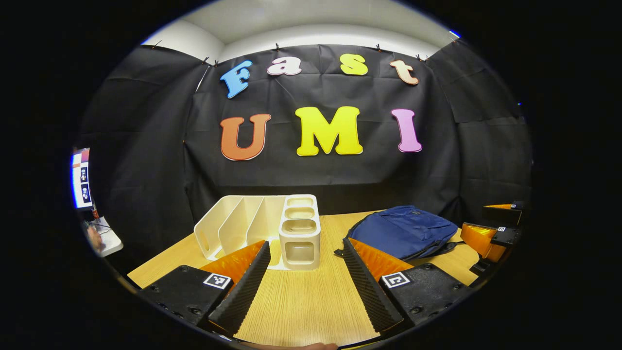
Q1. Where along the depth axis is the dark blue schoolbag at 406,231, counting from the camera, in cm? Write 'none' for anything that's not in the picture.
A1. 41.4

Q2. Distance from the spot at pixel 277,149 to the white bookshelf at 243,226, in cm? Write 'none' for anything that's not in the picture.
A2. 46.3

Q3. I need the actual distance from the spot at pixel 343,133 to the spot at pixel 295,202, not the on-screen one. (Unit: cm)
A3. 49.1

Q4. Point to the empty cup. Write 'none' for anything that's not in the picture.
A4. none

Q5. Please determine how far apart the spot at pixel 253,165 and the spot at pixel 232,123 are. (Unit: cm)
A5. 32.0

